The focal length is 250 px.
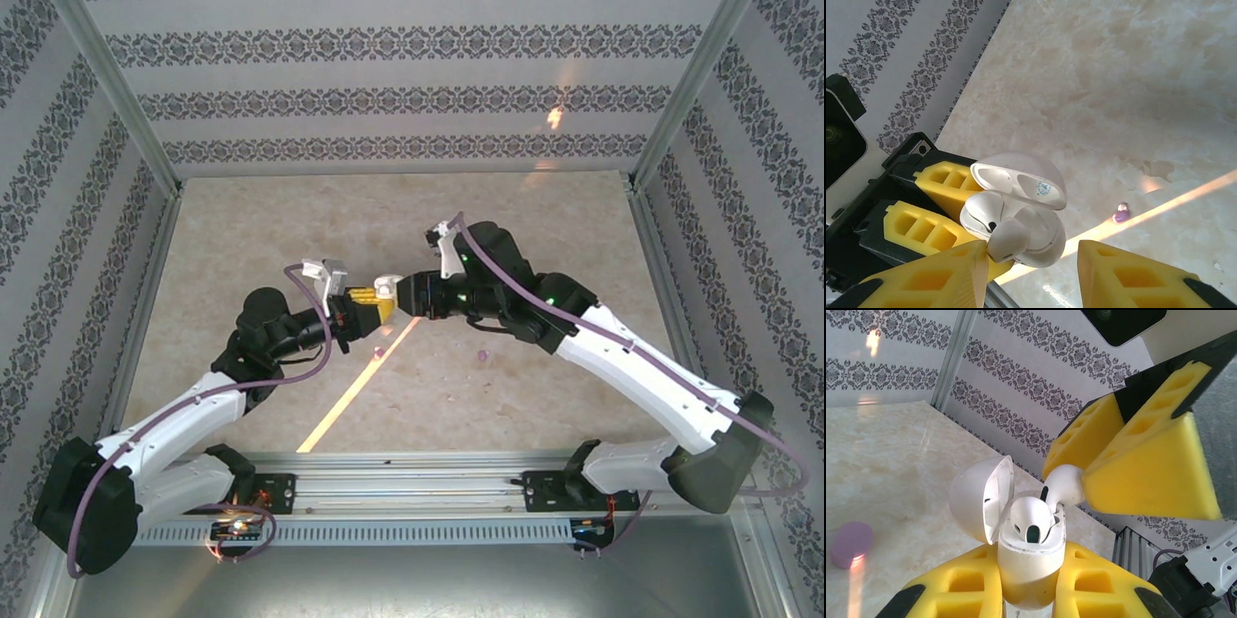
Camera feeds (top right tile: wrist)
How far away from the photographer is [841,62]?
522mm

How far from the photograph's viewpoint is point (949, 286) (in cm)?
6.1

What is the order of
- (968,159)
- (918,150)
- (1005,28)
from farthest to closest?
(1005,28)
(918,150)
(968,159)

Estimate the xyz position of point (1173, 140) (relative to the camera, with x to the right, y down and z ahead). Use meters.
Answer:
(0.195, -0.022, 0.346)

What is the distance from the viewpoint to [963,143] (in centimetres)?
59.4

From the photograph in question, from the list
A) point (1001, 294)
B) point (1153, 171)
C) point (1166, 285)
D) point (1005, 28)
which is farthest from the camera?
point (1005, 28)

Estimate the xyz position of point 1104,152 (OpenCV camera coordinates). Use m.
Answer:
(0.115, -0.007, 0.396)

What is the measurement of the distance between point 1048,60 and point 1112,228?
0.358 metres

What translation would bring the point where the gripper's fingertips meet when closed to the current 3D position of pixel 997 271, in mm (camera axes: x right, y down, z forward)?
(-16, 16, 19)

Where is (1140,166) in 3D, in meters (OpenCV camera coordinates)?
(0.156, 0.014, 0.359)

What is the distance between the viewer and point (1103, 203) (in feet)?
1.219

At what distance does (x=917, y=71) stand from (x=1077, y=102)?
43.1 cm

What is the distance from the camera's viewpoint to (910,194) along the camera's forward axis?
0.154 metres

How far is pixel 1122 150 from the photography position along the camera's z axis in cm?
38.1

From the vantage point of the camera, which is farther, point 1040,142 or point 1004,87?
point 1004,87

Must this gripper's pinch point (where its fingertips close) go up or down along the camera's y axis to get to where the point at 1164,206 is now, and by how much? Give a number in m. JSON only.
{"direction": "down", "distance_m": 0.029}

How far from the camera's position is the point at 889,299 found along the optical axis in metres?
0.057

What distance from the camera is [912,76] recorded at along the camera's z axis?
2.066 ft

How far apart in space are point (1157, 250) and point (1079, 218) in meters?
0.112

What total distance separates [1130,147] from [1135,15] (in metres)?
0.251

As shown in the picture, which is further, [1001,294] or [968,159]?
[1001,294]

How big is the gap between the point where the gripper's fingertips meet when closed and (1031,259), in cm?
0.8

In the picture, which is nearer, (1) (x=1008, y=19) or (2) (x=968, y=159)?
(2) (x=968, y=159)

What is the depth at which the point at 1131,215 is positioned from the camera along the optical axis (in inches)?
13.58

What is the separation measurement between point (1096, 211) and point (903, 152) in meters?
0.286

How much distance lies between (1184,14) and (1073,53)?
0.624ft

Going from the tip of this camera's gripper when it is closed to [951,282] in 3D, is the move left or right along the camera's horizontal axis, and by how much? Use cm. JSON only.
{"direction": "left", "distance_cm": 2.1}
